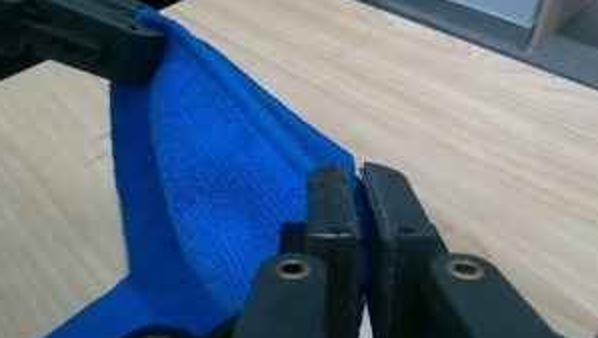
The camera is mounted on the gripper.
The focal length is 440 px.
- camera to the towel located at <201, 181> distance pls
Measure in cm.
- 13.6 cm
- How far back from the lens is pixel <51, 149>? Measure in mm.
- 334 mm
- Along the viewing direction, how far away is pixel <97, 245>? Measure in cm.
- 26.8 cm
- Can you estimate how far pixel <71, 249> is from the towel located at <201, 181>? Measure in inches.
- 7.0 in
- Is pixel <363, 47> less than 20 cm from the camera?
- No
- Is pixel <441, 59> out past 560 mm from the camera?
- No
